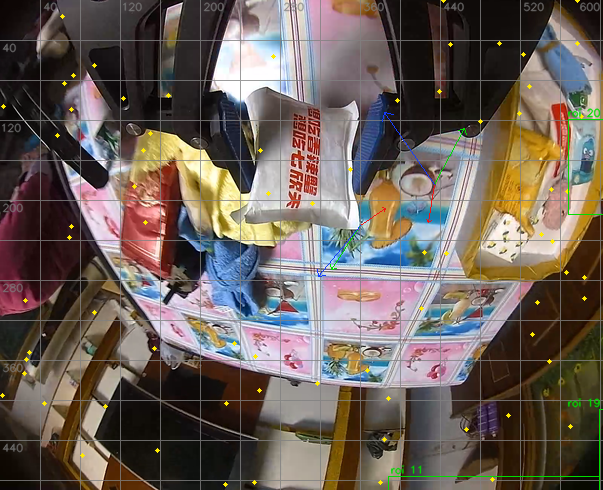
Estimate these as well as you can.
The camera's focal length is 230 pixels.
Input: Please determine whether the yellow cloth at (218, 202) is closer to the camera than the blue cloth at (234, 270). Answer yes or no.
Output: Yes
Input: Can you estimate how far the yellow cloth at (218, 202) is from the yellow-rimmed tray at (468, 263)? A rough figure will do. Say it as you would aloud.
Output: Twenty-one centimetres
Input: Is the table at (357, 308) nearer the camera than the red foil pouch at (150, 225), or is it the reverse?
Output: The red foil pouch
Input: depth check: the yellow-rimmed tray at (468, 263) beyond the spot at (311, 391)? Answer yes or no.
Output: No
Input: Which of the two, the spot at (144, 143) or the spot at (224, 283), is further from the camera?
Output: The spot at (224, 283)
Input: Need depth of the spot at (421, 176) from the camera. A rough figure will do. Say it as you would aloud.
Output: Seventeen centimetres
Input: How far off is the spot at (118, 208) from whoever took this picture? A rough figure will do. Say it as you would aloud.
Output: Twenty-six centimetres
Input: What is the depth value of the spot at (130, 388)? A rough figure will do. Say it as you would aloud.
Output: One hundred twelve centimetres
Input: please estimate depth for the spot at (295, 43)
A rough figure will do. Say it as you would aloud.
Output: Twelve centimetres
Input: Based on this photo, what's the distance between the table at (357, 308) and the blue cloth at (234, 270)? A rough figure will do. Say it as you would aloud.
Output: Seventeen centimetres
